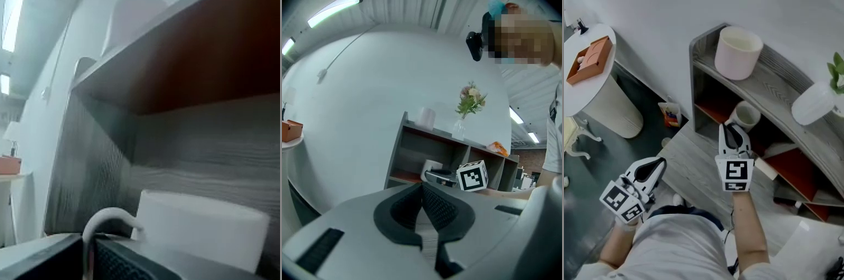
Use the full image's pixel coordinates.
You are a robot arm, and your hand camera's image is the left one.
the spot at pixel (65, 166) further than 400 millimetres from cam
No

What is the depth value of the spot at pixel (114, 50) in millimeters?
146 millimetres

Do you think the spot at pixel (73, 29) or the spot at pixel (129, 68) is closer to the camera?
The spot at pixel (129, 68)

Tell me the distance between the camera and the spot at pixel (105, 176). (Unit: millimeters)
264 millimetres

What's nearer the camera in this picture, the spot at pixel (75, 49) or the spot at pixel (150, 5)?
The spot at pixel (150, 5)

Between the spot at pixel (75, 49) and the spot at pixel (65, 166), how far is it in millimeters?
1014 millimetres

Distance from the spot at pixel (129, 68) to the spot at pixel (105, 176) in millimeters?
169 millimetres

